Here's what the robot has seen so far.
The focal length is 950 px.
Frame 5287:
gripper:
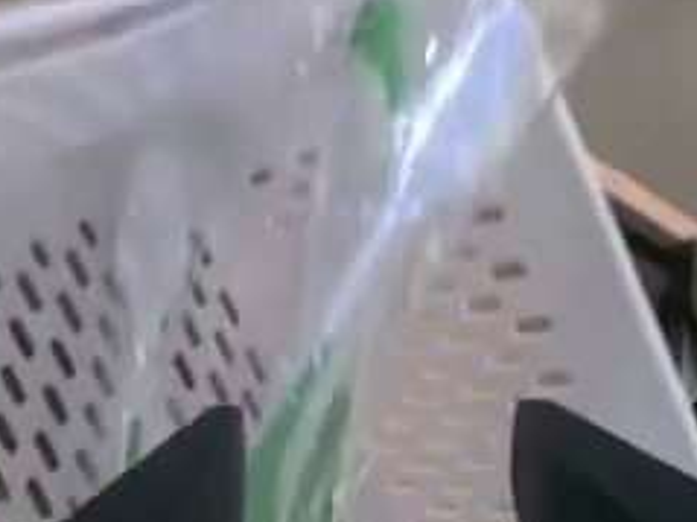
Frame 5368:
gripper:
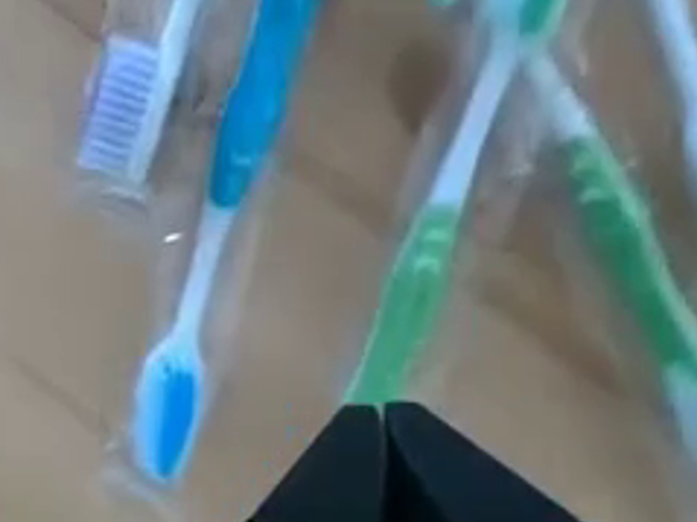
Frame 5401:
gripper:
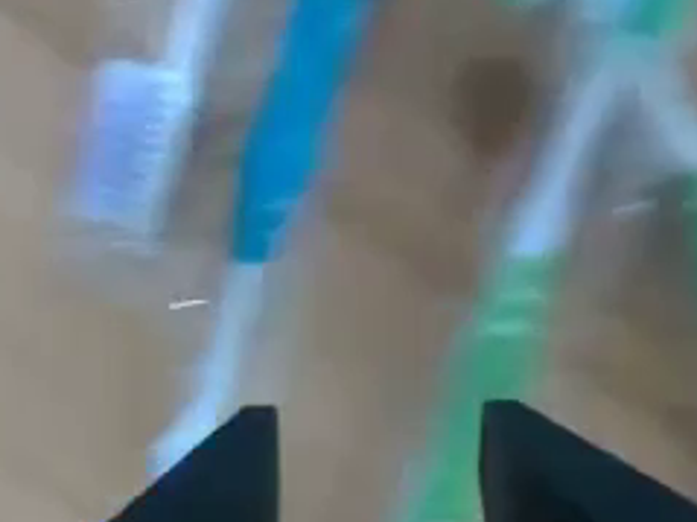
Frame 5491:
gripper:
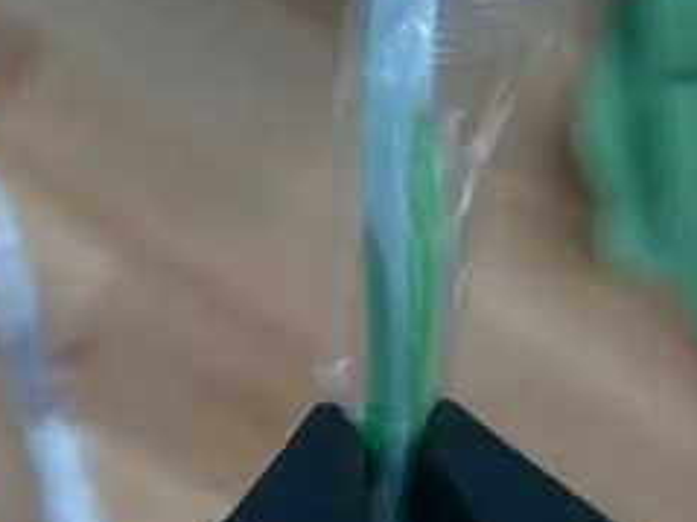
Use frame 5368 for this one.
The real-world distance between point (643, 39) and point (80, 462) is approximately 160 millimetres.
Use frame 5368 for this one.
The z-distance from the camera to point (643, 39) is 182 millimetres.
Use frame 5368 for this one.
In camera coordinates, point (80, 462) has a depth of 230 millimetres.
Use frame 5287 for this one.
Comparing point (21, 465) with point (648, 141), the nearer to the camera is point (21, 465).
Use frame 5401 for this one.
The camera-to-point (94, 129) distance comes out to 168 millimetres.
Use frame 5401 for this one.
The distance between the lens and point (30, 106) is 177 millimetres.
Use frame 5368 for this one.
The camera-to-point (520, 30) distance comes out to 182 millimetres.
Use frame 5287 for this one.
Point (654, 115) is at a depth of 1799 millimetres.
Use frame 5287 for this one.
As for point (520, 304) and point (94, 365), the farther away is point (94, 365).
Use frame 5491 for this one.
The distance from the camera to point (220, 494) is 266 millimetres.
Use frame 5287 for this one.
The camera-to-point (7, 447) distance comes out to 171 millimetres.
